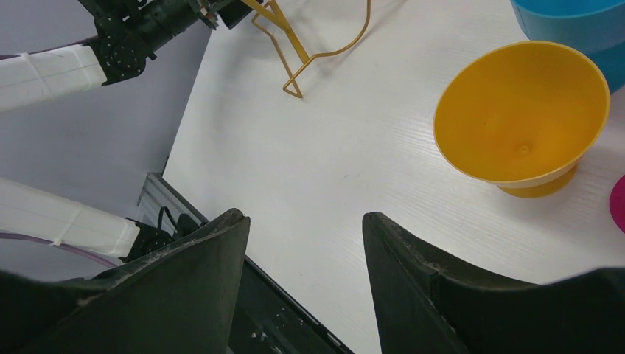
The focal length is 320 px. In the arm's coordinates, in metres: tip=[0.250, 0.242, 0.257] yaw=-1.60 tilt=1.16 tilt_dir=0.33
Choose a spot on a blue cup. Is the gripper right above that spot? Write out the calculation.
Blue cup: at (582, 23)
Where the gripper would land: (450, 222)
Error right in the image ≈ 0.115 m
Error up in the image ≈ 0.105 m
Image right, in the arm's axes = (cos(yaw), sin(yaw)) = (cos(-1.60), sin(-1.60)) = (-0.029, -1.000)
Image up, in the arm's axes = (-sin(yaw), cos(yaw)) = (1.000, -0.029)
Move = error right * image right + error up * image up = 0.115 * (-0.029, -1.000) + 0.105 * (1.000, -0.029) = (0.102, -0.118) m
Goal = tip + move = (0.250, 0.242) + (0.102, -0.118) = (0.352, 0.124) m
Distance to move = sqrt(0.102^2 + (-0.118)^2) = 0.156 m
Lined up (within 0.02 m)? 0.156 >= 0.02, so no
